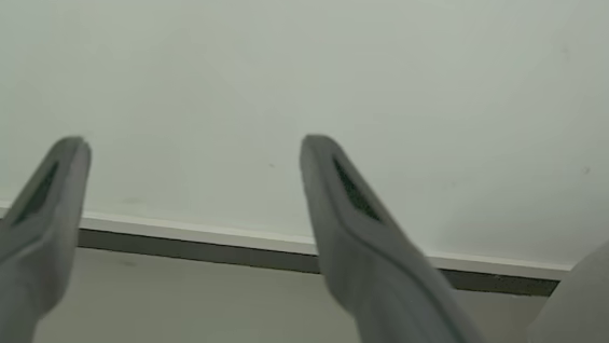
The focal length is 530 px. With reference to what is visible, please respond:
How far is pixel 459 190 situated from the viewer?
87.5 cm

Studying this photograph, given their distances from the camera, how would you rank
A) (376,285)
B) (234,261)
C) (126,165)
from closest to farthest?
(376,285)
(126,165)
(234,261)

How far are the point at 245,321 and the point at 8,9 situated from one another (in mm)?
541

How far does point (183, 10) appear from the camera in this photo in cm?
62.2

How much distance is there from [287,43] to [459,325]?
2.074 ft

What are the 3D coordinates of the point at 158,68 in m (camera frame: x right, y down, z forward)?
(-0.187, -0.134, 0.657)

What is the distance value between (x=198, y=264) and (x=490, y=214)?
46.6 centimetres

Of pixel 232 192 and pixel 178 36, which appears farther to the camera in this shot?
pixel 232 192

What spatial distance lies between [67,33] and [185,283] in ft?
1.36

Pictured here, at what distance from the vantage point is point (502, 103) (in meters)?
0.80

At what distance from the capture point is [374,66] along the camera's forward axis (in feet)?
2.37

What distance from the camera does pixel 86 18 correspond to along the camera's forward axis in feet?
1.97

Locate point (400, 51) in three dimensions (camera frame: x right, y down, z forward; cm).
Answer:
(12.4, -15.9, 71.9)

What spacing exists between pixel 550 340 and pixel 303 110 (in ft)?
1.32

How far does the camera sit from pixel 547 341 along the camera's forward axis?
0.72m

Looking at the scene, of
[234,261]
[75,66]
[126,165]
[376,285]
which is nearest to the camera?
[376,285]

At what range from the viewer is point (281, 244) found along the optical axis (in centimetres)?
85.3

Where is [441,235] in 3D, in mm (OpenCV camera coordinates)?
(212, 100, 923)

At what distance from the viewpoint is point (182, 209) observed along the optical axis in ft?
2.60

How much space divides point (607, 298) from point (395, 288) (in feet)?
2.17

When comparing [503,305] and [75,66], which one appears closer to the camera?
[75,66]

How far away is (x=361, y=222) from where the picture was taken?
89 millimetres

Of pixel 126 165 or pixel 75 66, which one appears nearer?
pixel 75 66
